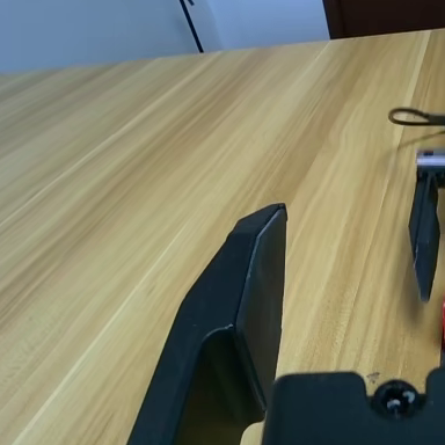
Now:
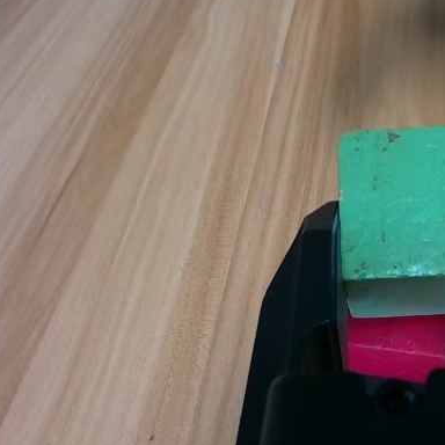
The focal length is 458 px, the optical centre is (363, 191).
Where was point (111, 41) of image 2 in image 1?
[272, 148]
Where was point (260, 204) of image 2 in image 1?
[380, 248]
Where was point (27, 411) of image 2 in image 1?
hidden
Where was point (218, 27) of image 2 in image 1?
[348, 141]
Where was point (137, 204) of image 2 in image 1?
[293, 245]
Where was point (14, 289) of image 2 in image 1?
hidden
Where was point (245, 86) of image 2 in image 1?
[368, 177]
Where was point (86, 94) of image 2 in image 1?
[255, 179]
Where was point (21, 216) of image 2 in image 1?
[212, 248]
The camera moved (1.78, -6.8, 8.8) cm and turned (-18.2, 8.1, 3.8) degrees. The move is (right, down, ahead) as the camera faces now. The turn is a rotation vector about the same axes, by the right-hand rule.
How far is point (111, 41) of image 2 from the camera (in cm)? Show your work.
In image 1: (272, 148)
Lens distortion: too large to triangulate
Depth by eye ≈ 31.9 cm
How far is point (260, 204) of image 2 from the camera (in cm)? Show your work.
In image 1: (380, 248)
Lens distortion: small
With the camera's turn undone = (380, 248) rotated by (18.2, -8.1, -3.8) degrees = (313, 102)
Shift in y = 102 − 204 = -102 px
Pixels from centre = 102 − 191 = -89 px
Depth = (focal length × move down − pixels from centre × move ahead) ÷ shift = (458 × (-6.8) − (-89) × 8.8) ÷ (-102) = (-3114.4 − (-783.2)) ÷ (-102) = -2331.2 ÷ (-102) = 22.9 cm
